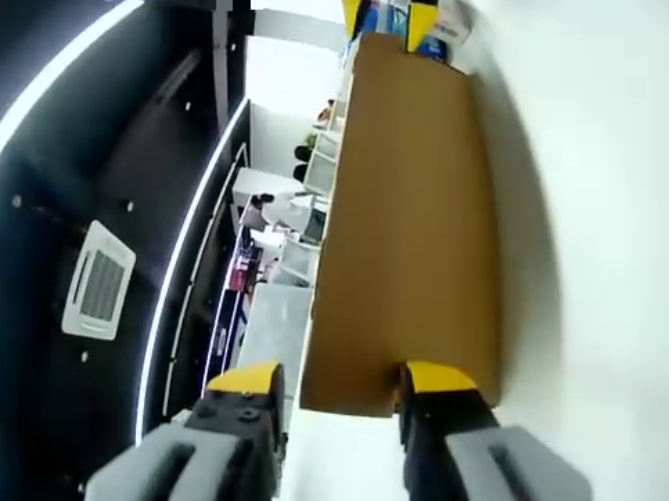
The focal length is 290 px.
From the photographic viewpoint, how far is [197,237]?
4796 mm

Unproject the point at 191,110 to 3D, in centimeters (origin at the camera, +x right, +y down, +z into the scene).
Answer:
(-200.7, -194.5, 338.3)

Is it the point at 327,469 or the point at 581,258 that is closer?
the point at 581,258

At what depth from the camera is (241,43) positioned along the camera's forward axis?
4.006 m

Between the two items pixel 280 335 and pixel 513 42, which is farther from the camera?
pixel 280 335

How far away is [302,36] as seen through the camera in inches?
153.31

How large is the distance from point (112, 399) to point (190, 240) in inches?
115.52

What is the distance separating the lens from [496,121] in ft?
0.632

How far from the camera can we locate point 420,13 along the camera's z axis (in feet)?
0.560

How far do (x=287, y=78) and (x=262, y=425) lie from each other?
5.698 meters

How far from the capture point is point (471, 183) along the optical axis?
0.179 m

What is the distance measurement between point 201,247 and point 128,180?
8.809ft

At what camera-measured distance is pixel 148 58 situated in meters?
2.067

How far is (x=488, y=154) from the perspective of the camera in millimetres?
200

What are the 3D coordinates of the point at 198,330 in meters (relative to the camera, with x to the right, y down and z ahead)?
(-2.707, 1.615, 5.240)

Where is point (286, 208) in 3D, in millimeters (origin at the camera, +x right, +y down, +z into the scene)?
(-585, -508, 3467)

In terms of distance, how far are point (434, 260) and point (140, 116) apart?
3.351 metres

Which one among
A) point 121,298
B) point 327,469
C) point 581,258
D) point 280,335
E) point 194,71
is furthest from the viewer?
point 194,71

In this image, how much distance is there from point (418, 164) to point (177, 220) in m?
4.414

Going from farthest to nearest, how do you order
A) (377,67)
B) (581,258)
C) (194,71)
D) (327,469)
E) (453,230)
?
(194,71) → (327,469) → (377,67) → (453,230) → (581,258)

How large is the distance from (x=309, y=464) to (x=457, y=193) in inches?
25.15

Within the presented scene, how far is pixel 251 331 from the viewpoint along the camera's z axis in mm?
1173
